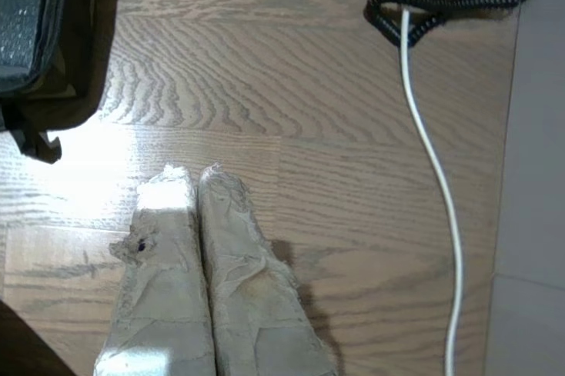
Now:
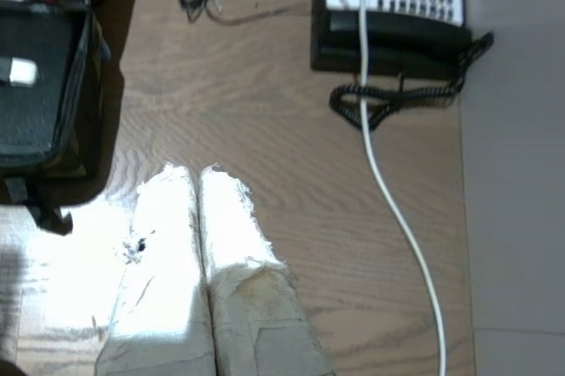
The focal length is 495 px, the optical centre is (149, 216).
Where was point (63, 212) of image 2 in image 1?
[50, 136]
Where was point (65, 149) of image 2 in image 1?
[48, 71]
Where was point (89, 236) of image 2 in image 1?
[81, 165]
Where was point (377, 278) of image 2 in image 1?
[397, 218]
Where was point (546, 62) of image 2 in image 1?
out of view
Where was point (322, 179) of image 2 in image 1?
[348, 104]
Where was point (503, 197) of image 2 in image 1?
[557, 136]
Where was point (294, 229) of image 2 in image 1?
[310, 161]
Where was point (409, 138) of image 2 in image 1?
[454, 56]
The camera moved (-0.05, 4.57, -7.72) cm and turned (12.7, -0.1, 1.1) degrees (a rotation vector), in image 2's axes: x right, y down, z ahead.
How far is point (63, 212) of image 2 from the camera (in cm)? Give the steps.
In image 1: (50, 136)
Lens distortion: small
With the camera's turn undone = (50, 136) rotated by (-12.7, 0.1, -1.1) degrees = (51, 248)
Disparity in y = 248 - 212 = 36 px
Pixels from centre = 248 - 216 = 32 px
Depth = (focal length × move down - pixels from centre × move ahead) / disparity = (495 × 4.57 - 32 × (-7.72)) / 36 = (2262.15 - (-247.04)) / 36 = 2509.19 / 36 = 69.7 cm
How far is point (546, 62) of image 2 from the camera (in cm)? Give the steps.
In image 1: out of view, so can't triangulate
Estimated depth ≈ 54.8 cm
